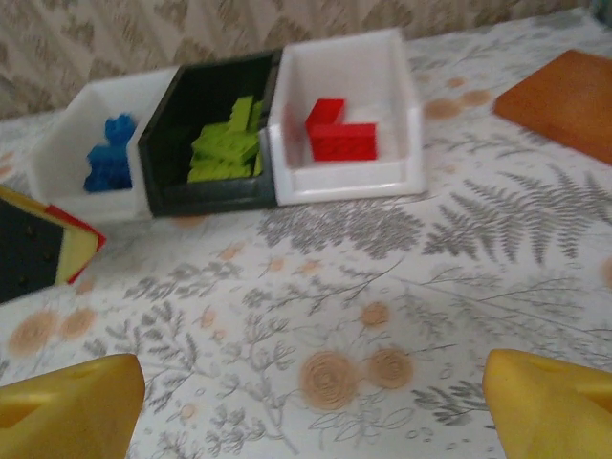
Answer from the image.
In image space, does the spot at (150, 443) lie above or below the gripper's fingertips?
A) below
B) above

A)

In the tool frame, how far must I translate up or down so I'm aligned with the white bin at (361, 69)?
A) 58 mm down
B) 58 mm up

B)

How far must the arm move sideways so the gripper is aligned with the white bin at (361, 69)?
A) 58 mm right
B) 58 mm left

A)

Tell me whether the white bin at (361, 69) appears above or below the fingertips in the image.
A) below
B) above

B)

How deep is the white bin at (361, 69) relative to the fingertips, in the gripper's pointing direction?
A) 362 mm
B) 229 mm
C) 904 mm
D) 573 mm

A)

